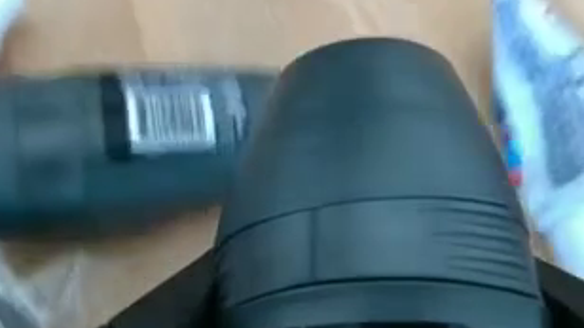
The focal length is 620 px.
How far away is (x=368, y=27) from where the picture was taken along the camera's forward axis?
0.208m

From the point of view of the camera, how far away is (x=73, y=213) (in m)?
0.158

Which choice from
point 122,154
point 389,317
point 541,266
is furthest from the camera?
point 122,154

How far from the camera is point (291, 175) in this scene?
7.8 centimetres

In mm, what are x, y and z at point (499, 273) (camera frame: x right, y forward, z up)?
(24, 70, -13)

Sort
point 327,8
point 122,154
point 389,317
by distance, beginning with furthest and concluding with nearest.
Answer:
point 327,8, point 122,154, point 389,317

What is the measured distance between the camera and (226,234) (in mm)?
83

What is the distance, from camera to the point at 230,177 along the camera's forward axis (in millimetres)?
166

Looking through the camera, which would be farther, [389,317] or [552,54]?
[552,54]

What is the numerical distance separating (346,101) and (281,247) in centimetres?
2.2

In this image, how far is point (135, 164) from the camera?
0.157 m

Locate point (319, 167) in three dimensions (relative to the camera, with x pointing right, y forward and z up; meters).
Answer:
(0.003, 0.076, 0.000)

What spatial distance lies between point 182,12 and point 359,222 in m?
0.169

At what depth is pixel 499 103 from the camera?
6.98 inches

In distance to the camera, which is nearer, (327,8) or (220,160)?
(220,160)

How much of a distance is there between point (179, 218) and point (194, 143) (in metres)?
0.030

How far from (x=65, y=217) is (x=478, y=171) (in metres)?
0.116

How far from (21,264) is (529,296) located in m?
0.151

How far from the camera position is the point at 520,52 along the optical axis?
171mm

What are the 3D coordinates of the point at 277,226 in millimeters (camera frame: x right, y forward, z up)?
(-2, 75, -8)

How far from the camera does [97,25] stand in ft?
0.727

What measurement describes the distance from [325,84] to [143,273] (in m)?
0.108

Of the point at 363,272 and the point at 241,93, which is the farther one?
the point at 241,93
